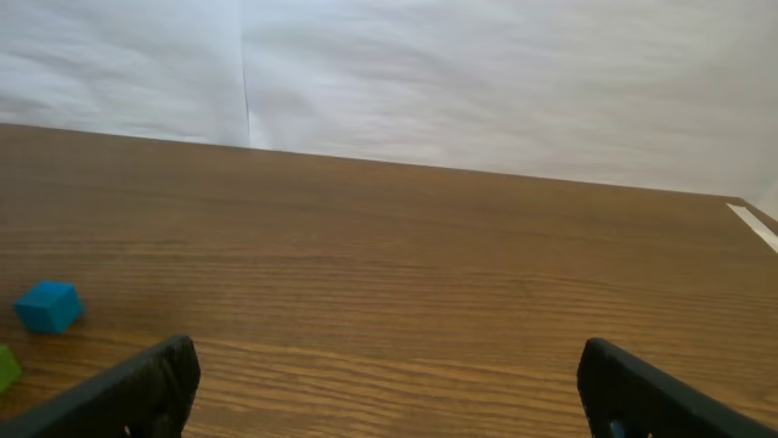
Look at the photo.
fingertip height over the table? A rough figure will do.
173 millimetres
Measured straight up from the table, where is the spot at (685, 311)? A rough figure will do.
0 millimetres
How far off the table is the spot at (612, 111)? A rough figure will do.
117 millimetres
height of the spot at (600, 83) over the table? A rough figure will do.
153 millimetres
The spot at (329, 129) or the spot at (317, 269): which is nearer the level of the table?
the spot at (317, 269)
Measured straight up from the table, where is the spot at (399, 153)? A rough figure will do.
16 millimetres
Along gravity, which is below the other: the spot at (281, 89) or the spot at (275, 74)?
the spot at (281, 89)
